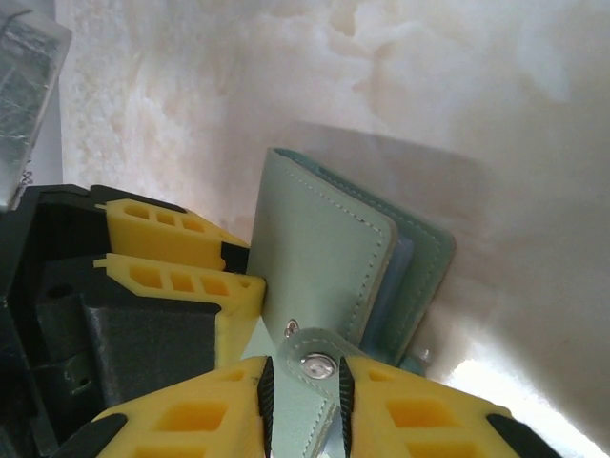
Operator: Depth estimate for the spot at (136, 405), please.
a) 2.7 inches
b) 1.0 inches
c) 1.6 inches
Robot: a
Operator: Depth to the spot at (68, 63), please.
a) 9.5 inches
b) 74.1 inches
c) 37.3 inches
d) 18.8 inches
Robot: d
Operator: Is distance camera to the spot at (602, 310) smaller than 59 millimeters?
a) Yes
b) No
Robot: b
